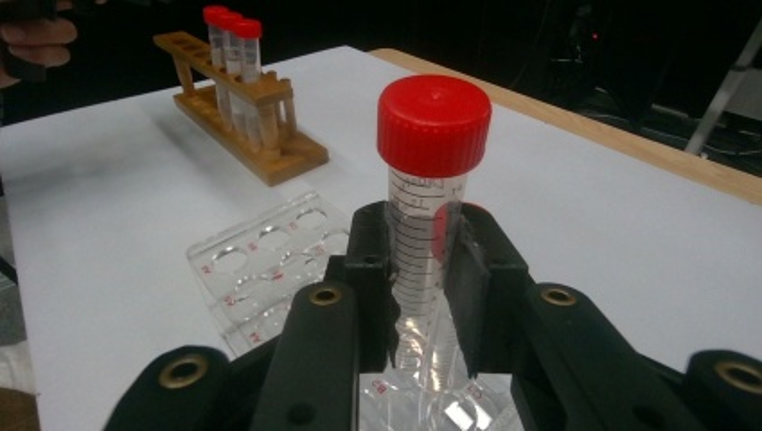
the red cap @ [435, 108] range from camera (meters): 0.058
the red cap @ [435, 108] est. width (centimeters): 1.7
